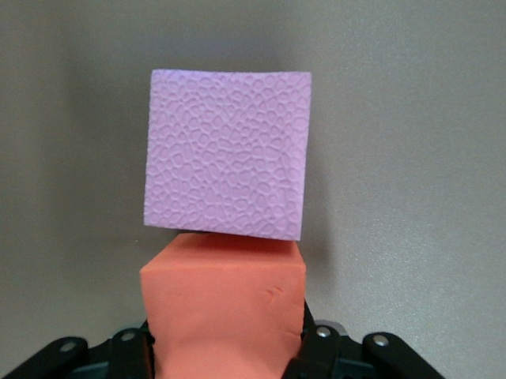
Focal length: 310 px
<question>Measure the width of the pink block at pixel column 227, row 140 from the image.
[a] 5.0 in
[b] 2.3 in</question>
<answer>b</answer>
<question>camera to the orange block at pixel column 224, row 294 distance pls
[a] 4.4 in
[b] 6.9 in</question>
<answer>a</answer>
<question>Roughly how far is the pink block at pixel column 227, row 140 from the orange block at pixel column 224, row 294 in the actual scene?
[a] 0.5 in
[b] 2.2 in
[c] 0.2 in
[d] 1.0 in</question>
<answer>b</answer>
